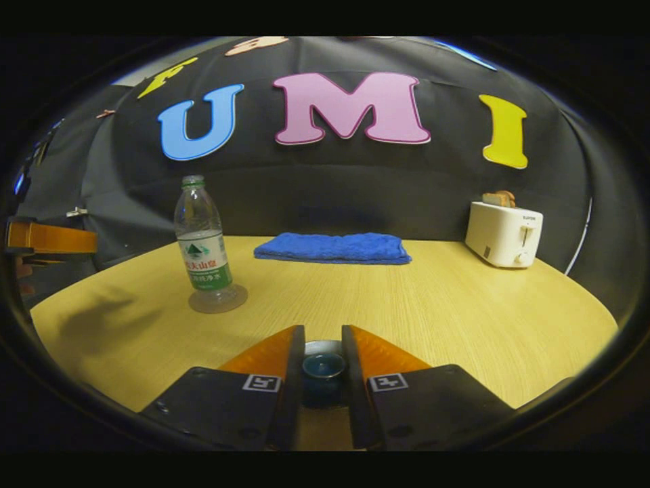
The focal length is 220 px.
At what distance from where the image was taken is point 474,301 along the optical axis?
26.3cm

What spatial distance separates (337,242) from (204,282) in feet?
1.155

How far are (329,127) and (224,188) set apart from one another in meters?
0.363

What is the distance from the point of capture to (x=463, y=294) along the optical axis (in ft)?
0.956

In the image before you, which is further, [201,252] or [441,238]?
[441,238]

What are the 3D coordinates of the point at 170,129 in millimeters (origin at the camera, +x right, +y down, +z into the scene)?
(-522, -452, 496)

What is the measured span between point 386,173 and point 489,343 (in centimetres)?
46.8

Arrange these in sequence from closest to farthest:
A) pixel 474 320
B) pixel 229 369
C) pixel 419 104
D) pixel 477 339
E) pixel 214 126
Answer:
pixel 229 369, pixel 477 339, pixel 474 320, pixel 419 104, pixel 214 126

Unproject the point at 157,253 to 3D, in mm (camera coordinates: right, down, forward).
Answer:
(-551, 32, 556)

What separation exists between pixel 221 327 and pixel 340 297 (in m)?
0.181

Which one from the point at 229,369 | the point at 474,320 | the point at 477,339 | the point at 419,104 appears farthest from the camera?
the point at 419,104

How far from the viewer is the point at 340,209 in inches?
22.42

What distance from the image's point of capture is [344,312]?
278mm

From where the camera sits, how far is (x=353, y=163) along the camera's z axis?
50.3 cm

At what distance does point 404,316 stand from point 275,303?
0.185 metres

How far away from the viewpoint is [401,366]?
8.1cm

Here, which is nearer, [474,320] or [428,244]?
[474,320]

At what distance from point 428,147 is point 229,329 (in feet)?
1.924

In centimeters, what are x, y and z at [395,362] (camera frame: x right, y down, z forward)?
(3.4, 6.4, 8.6)

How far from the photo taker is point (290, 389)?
6.5cm

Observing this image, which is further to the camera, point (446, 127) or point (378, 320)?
point (446, 127)

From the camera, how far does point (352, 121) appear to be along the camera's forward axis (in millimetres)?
451

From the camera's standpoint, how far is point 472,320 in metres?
0.221
